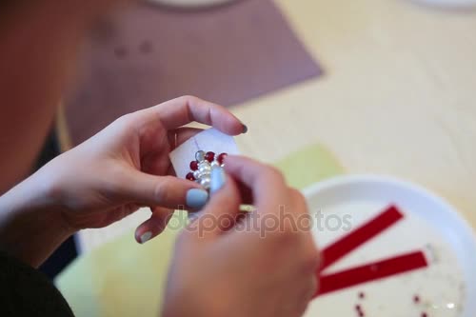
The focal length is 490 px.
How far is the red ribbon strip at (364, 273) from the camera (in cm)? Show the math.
Edge pixels: (318, 286), (424, 257)
True size ≈ 12.3 cm
Apparent size = sqrt((424 - 318)^2 + (286 - 257)^2) = 110 px
Depth = focal length * true size / apparent size = 490 * 12.3 / 110 = 54.8 cm
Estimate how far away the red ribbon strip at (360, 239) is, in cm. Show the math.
Edge pixels: (322, 260), (399, 210)
True size ≈ 11.0 cm
Apparent size = sqrt((399 - 322)^2 + (260 - 210)^2) = 92 px
Depth = focal length * true size / apparent size = 490 * 11.0 / 92 = 58.6 cm
